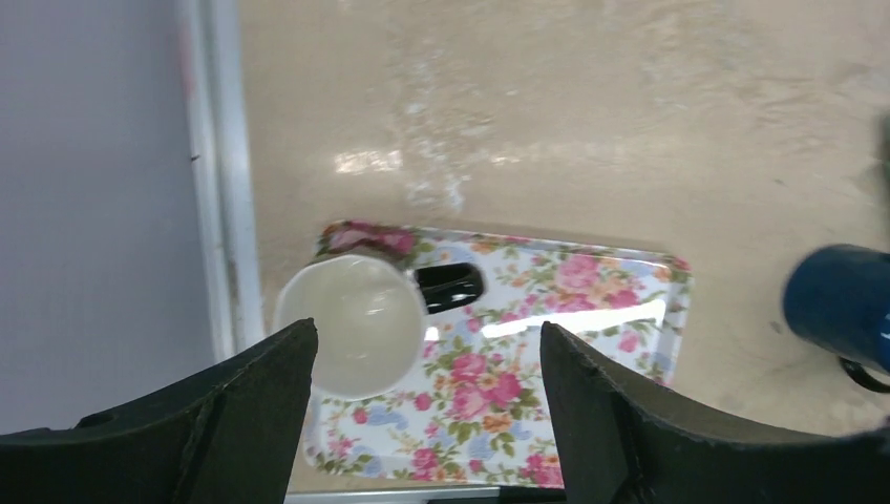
gripper needs to line up with the floral tray at 459,427. which way should it move sideways, left or right? Answer: right
Which horizontal direction in the frame leads the dark blue mug at 835,301 to the floral tray at 459,427? Answer: left
To land on the dark blue mug at 835,301, should the floral tray at 459,427 move up or down on screen? Answer: up
